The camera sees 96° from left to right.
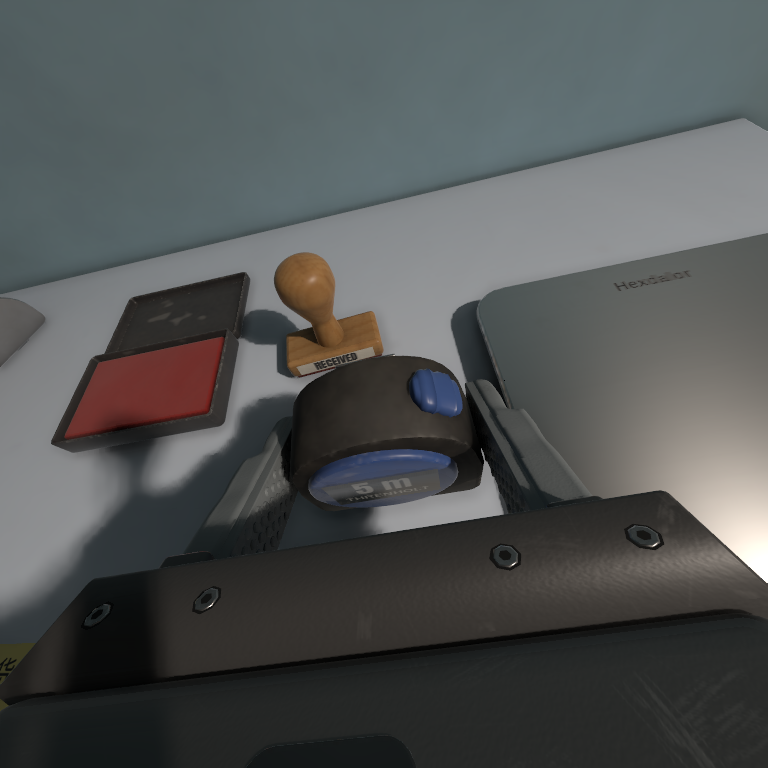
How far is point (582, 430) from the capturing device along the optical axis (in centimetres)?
15.8

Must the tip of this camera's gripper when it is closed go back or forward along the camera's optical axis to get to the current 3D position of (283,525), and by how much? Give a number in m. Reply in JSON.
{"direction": "back", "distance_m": 0.036}

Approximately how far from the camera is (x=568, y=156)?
0.31 metres

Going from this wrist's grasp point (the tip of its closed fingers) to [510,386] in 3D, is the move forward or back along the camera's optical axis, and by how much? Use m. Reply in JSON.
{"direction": "forward", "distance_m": 0.025}

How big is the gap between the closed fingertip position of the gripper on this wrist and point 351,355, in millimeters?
75

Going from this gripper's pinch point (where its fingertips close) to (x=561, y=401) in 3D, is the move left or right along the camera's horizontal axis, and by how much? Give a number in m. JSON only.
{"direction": "right", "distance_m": 0.086}

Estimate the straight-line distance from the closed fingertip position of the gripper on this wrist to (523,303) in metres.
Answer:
0.12

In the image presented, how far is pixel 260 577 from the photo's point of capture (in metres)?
0.06

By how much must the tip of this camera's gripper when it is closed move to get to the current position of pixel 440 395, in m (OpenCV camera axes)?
(0.017, -0.012, -0.047)

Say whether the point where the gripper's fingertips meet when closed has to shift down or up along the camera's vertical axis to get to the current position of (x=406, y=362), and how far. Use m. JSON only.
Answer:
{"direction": "up", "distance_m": 0.022}

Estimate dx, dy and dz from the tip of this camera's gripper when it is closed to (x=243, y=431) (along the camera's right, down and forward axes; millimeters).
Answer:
(-88, 14, 62)

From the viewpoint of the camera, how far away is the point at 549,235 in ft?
0.85

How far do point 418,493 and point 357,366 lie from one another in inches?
2.23

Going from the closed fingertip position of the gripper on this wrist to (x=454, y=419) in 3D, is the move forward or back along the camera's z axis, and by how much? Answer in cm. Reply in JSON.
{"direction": "back", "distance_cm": 4.4}

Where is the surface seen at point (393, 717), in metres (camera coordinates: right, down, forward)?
(0.001, 0.037, 0.038)

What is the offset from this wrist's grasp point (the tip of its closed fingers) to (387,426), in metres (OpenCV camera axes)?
(0.001, -0.003, -0.052)

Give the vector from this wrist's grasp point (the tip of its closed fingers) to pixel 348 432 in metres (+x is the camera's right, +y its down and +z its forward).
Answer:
(-0.011, -0.001, -0.050)

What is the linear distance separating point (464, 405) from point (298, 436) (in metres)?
0.06

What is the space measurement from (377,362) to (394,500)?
6.0 cm

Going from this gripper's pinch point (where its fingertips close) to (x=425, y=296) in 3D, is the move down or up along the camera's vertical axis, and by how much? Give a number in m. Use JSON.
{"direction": "up", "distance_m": 0.079}
